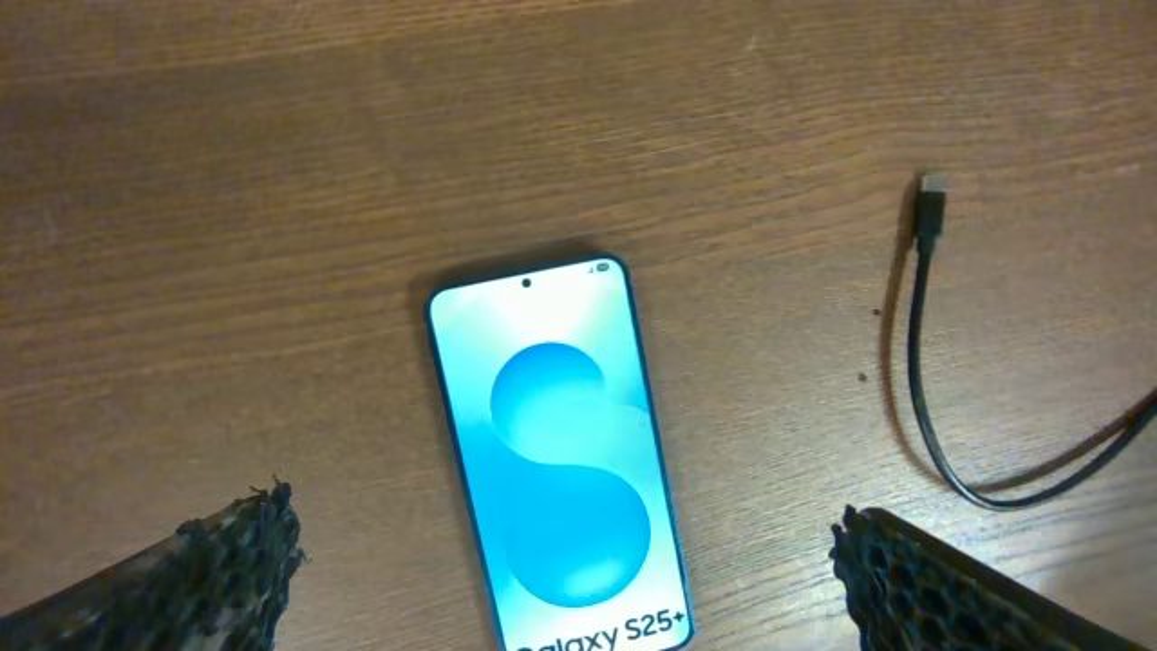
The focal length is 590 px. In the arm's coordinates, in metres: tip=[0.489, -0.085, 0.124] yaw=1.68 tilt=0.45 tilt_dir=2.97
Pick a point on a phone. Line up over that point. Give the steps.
Phone: at (536, 342)
Spot straight below the gripper: (531, 408)
Offset right in the picture ≈ 0.001 m
Offset up in the picture ≈ 0.024 m
Picture right, in the arm's axes = (cos(yaw), sin(yaw)) = (cos(1.68), sin(1.68)) = (-0.109, 0.994)
Picture up, in the arm's axes = (-sin(yaw), cos(yaw)) = (-0.994, -0.109)
Move = offset right × picture right + offset up × picture up = 0.001 × (-0.109, 0.994) + 0.024 × (-0.994, -0.109) = (-0.024, -0.002) m
New position = tip + move = (0.489, -0.085) + (-0.024, -0.002) = (0.465, -0.087) m
Length of the move = √((-0.024)² + (-0.002)²) = 0.024 m
Already lined up (within 0.02 m)? 0.024 ≥ 0.02, so no
